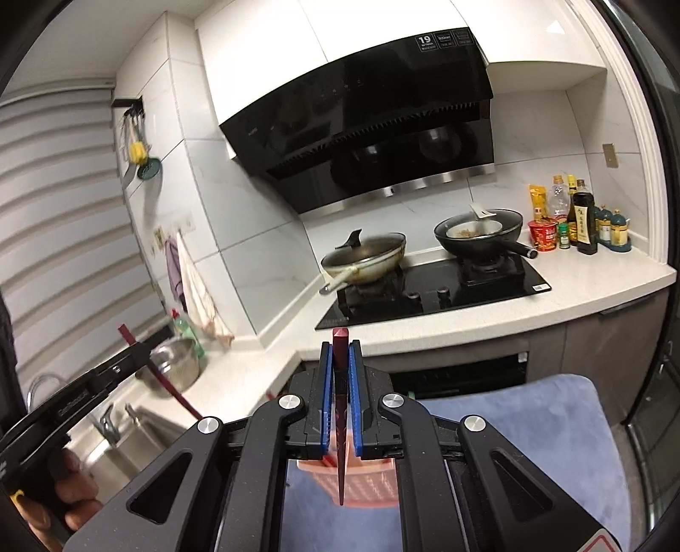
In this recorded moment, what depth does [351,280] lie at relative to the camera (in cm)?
87.4

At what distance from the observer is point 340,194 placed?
3.509 ft

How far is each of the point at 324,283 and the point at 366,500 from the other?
1.076 meters

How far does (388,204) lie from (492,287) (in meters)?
0.597

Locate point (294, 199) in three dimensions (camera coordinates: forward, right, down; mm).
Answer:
(1104, -208, -379)

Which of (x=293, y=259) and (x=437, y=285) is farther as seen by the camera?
(x=293, y=259)

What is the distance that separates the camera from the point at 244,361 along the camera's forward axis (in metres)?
0.809

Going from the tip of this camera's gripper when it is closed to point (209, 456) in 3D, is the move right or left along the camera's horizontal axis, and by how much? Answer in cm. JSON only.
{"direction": "left", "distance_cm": 3.4}

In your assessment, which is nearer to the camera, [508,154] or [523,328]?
[523,328]

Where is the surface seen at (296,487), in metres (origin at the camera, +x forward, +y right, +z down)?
(0.384, -0.086, 0.382)

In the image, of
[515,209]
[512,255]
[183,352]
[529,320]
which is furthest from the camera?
[515,209]

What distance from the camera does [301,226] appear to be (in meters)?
1.246

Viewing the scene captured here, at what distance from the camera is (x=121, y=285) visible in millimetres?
784

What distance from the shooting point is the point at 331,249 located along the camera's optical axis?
1.282 meters

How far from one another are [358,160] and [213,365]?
939mm

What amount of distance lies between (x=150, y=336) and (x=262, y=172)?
2.685 feet

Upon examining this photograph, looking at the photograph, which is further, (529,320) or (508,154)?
(508,154)

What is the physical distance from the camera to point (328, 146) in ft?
2.813

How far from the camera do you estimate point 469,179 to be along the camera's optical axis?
0.954 m

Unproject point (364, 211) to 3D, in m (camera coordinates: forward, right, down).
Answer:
(1.157, 0.101, -0.334)

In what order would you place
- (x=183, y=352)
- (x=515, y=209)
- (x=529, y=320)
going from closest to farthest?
(x=529, y=320) < (x=183, y=352) < (x=515, y=209)

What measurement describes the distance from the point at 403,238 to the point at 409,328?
13.88 inches

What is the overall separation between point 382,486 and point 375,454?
1.045ft

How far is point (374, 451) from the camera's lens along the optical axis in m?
0.062

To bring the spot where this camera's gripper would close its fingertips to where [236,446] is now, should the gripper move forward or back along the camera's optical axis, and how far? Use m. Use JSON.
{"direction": "back", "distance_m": 0.069}

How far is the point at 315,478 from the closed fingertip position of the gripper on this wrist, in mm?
292

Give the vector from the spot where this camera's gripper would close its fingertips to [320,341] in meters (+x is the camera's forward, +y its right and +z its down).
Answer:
(0.664, -0.067, 0.135)
